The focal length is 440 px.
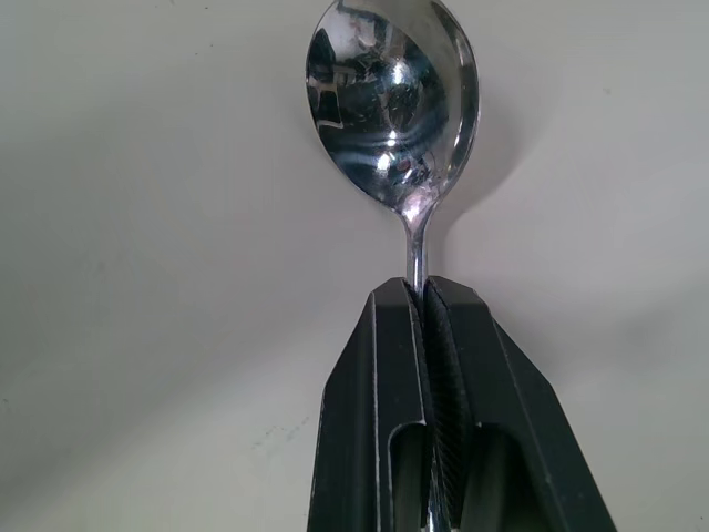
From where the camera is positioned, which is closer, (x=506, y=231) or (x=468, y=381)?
(x=468, y=381)

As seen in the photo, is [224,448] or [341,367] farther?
[224,448]

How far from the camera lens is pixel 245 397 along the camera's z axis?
104mm

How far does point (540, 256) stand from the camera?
10.7 cm

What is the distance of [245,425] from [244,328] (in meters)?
0.023

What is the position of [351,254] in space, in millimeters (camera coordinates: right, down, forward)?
(1, -3, 110)

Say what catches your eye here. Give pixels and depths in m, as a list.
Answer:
- metal spoon [393, 106]: 0.100 m

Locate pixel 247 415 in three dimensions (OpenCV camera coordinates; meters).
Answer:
(-0.024, 0.036, 0.104)

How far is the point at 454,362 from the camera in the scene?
0.066m

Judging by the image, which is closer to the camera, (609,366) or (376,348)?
(376,348)

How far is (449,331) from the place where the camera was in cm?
7.1

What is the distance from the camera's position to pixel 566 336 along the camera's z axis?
103mm

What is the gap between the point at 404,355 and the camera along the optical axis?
6.8 centimetres

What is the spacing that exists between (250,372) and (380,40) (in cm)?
8.3

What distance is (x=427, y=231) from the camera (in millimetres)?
102

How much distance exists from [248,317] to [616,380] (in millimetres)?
88

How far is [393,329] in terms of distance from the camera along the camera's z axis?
7.3cm
